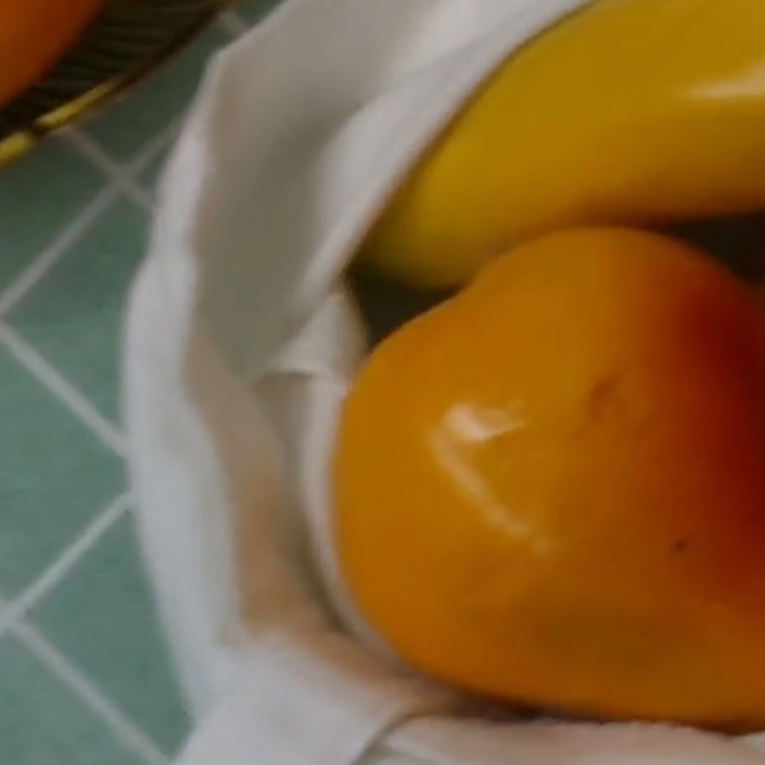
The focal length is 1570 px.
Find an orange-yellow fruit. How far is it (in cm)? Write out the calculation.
Location: (578, 433)
Edge pixels: (541, 238), (620, 717)
Span in pixels = sqrt((620 - 541)**2 + (717 - 238)**2) = 485 px
Actual span ~ 7.7 cm
Distance from the camera = focal length * actual span / span in pixels = 1570 * 7.7 / 485 = 24.9 cm
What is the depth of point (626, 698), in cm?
24.4
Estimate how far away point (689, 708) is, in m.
0.247
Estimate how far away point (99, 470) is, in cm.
31.7
